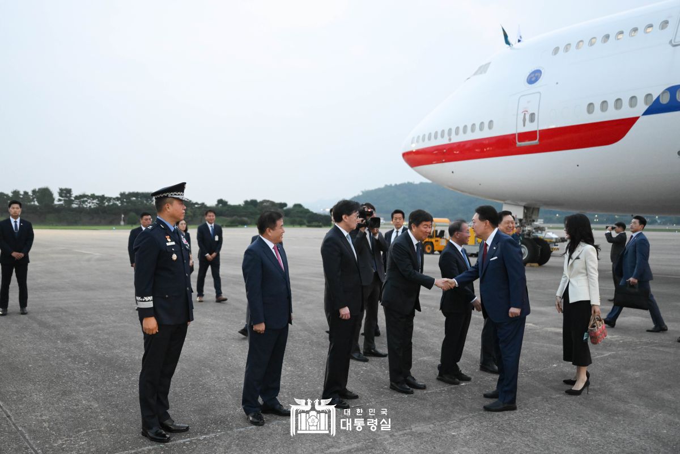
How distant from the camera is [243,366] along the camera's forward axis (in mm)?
5914

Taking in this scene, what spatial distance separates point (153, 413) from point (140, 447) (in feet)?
0.87

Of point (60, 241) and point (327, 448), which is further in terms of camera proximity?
point (60, 241)

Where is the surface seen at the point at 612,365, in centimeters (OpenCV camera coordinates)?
(324, 165, 598)

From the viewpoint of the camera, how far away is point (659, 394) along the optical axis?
4965mm

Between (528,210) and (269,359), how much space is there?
14.0m

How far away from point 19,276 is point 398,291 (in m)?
7.27

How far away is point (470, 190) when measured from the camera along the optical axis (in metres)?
16.2

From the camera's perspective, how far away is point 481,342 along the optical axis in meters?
6.01

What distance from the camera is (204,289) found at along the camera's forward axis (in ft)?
40.2

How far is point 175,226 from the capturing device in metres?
4.29

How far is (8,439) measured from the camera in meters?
3.84

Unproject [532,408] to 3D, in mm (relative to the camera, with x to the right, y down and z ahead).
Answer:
(1790, 1685, 4656)

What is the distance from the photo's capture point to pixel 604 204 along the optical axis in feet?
45.2

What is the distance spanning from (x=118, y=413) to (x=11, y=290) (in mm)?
9034

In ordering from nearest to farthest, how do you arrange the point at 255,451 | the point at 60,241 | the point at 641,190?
the point at 255,451
the point at 641,190
the point at 60,241

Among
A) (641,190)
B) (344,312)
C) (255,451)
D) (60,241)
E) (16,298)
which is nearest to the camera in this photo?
(255,451)

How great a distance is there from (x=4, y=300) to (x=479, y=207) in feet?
26.6

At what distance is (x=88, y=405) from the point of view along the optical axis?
457cm

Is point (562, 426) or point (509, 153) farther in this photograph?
point (509, 153)

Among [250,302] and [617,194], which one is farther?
[617,194]

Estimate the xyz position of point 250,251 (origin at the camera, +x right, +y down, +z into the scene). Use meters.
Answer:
(-0.78, 0.21, 4.38)

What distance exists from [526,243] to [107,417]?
15.2 meters
